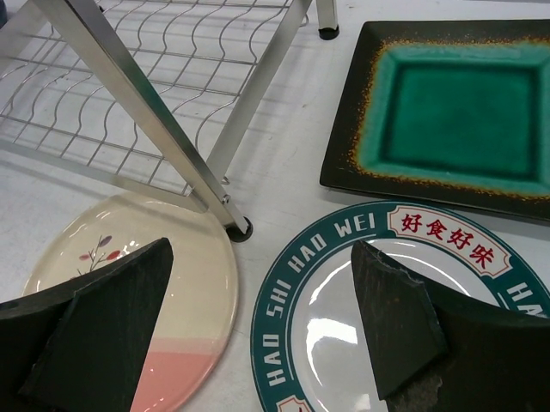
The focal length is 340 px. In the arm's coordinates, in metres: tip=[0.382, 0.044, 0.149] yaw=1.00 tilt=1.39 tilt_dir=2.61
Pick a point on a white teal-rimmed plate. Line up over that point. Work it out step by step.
White teal-rimmed plate: pixel (308, 343)
Spot straight below the gripper: (301, 308)
Error right in the picture ~ 0.003 m
Error up in the picture ~ -0.025 m
Picture right, in the arm's axes = (cos(yaw), sin(yaw)) = (cos(1.00), sin(1.00)) = (0.540, 0.841)
Picture up, in the arm's axes = (-sin(yaw), cos(yaw)) = (-0.841, 0.540)
Move = error right * picture right + error up * picture up = 0.003 * (0.540, 0.841) + (-0.025) * (-0.841, 0.540) = (0.023, -0.011) m
New position = tip + move = (0.382, 0.044) + (0.023, -0.011) = (0.405, 0.033) m
Distance to move = sqrt(0.023**2 + (-0.011)**2) = 0.025 m
Already lined up (within 0.02 m)? 0.025 >= 0.02, so no
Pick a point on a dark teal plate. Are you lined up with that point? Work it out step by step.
Dark teal plate: pixel (442, 120)
Spot straight below the gripper: (301, 308)
Error right in the picture ~ 0.131 m
Error up in the picture ~ 0.155 m
Picture right, in the arm's axes = (cos(yaw), sin(yaw)) = (cos(1.00), sin(1.00)) = (0.540, 0.841)
Picture up, in the arm's axes = (-sin(yaw), cos(yaw)) = (-0.841, 0.540)
Move = error right * picture right + error up * picture up = 0.131 * (0.540, 0.841) + 0.155 * (-0.841, 0.540) = (-0.060, 0.194) m
New position = tip + move = (0.382, 0.044) + (-0.060, 0.194) = (0.322, 0.238) m
Distance to move = sqrt((-0.060)**2 + 0.194**2) = 0.203 m
Lined up (within 0.02 m)? 0.203 >= 0.02, so no
